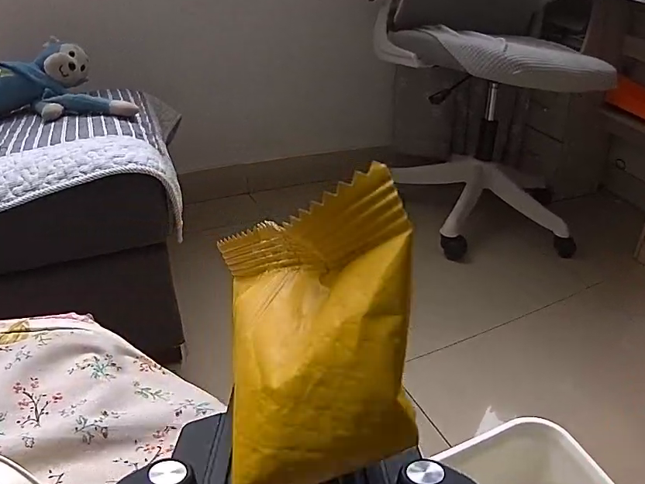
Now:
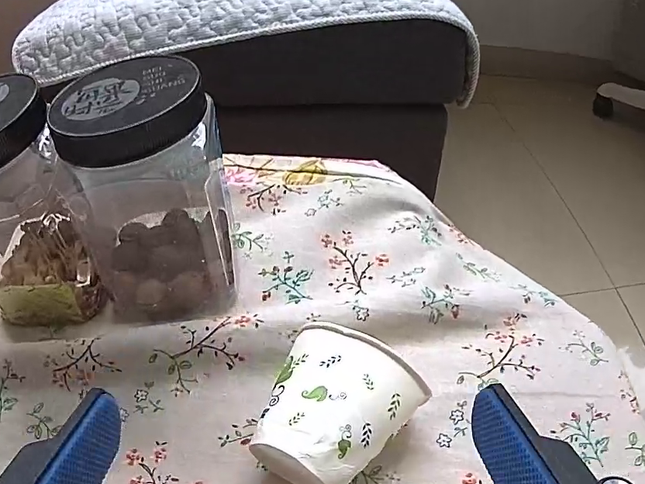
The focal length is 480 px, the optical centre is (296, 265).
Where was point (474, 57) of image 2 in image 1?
[173, 197]
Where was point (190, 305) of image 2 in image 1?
out of view
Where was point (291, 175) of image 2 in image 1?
[4, 336]
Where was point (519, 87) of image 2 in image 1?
[297, 195]
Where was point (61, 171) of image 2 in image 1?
out of view
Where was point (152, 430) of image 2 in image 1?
out of view
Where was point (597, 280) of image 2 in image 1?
hidden
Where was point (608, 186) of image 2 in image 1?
hidden
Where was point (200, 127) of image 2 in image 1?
out of view
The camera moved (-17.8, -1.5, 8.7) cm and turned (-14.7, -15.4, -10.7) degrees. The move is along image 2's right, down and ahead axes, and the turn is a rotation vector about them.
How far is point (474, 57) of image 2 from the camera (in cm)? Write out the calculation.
Same point in image 1: (173, 197)
Lens distortion: too large to triangulate
Depth by eye ≈ 49.4 cm
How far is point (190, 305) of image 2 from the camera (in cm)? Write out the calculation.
Same point in image 1: out of view, so can't triangulate
Depth by eye ≈ 31.9 cm
